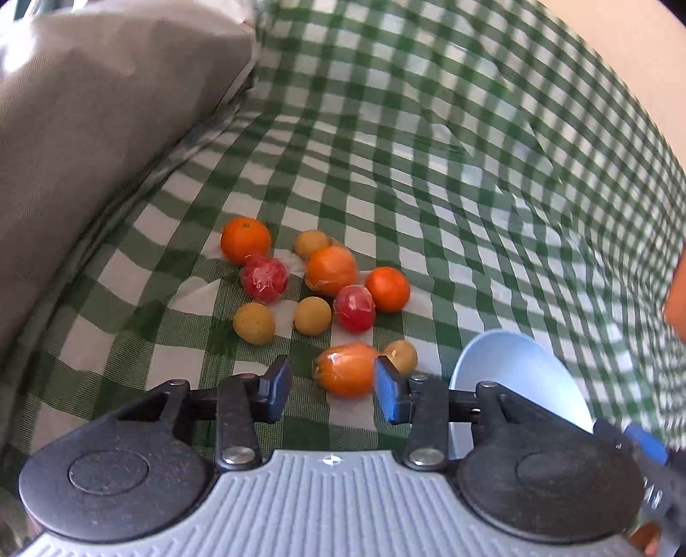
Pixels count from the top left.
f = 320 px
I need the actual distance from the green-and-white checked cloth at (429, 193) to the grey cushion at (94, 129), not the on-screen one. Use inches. 16.1
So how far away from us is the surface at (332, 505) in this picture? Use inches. 1.9
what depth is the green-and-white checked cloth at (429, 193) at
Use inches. 16.9
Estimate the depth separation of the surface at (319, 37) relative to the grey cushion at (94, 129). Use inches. 10.0
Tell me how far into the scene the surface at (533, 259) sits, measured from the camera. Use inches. 17.1
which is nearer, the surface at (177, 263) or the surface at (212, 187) surface at (177, 263)
